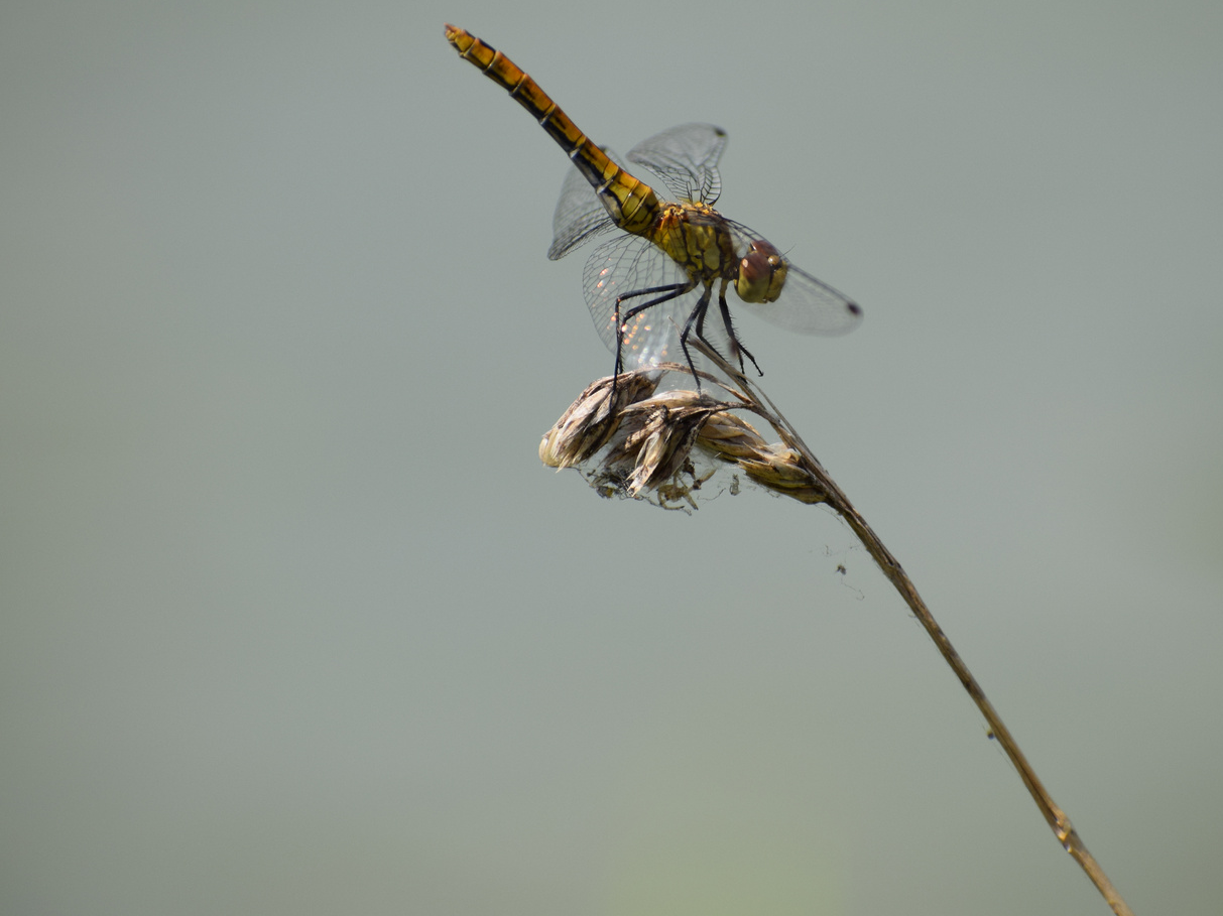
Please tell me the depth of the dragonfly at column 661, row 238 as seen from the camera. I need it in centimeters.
8.4 centimeters
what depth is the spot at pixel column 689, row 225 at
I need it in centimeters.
8.2 centimeters
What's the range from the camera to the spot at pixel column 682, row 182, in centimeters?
9.2 centimeters
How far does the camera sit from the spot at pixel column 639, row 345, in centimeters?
8.4 centimeters
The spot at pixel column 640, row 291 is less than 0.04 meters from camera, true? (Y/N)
N
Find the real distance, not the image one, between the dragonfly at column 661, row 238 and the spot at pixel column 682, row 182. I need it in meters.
0.010 meters
